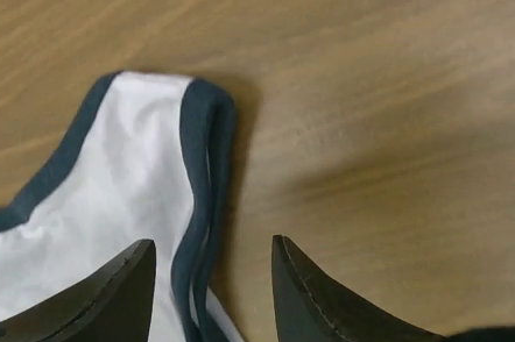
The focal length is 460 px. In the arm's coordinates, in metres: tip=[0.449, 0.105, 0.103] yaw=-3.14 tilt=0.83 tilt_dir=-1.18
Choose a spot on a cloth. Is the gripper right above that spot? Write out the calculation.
Cloth: pixel (136, 171)
Spot straight below the gripper: (277, 213)
Offset right in the picture ~ -0.069 m
Offset up in the picture ~ 0.018 m
Picture right, in the arm's axes = (cos(yaw), sin(yaw)) = (cos(-3.14), sin(-3.14)) = (-1.000, -0.002)
Picture up, in the arm's axes = (-sin(yaw), cos(yaw)) = (0.002, -1.000)
Move = offset right * picture right + offset up * picture up = -0.069 * (-1.000, -0.002) + 0.018 * (0.002, -1.000) = (0.069, -0.018) m
Goal = tip + move = (0.449, 0.105) + (0.069, -0.018) = (0.518, 0.087) m
Length of the move = sqrt(0.069**2 + (-0.018)**2) = 0.071 m
Lined up (within 0.02 m)? 0.071 >= 0.02, so no
